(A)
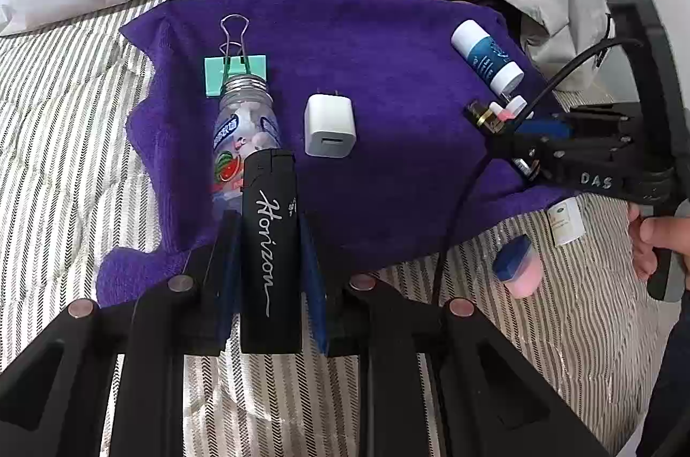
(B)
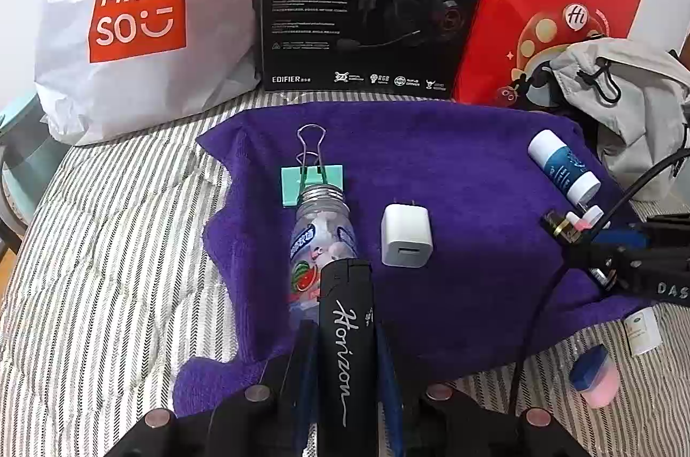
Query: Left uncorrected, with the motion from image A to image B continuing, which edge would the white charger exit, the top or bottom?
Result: Bottom.
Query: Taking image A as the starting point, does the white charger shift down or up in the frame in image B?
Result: Down.
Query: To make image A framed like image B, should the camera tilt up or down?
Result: Up.
